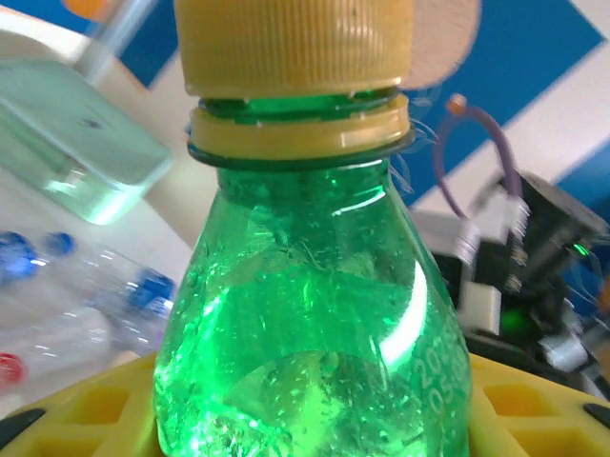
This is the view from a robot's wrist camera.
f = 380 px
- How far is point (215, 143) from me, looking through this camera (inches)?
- roughly 2.7 inches
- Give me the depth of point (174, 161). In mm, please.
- roughly 772 millimetres
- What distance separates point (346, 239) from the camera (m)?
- roughly 0.068 metres
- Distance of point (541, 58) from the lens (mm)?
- roughly 601 millimetres
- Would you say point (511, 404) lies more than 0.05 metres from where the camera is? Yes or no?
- yes
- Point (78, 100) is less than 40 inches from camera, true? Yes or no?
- yes
